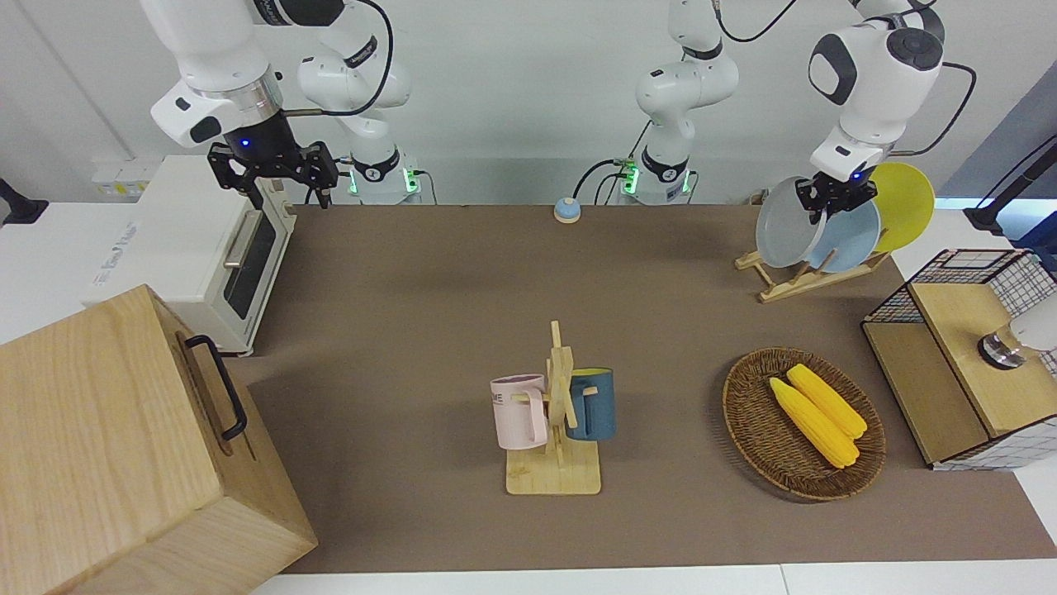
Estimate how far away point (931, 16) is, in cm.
72.4
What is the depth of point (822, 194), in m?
0.890
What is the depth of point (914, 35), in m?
0.660
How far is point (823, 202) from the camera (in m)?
0.896
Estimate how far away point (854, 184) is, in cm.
82.8
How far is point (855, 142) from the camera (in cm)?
75.8
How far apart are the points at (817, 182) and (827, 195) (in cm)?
3.2
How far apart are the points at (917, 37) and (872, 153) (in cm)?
15.5
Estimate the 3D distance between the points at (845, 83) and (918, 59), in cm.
9.1
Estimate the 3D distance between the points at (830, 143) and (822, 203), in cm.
15.1
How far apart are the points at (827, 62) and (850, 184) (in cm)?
20.4
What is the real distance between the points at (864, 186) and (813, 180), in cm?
7.9
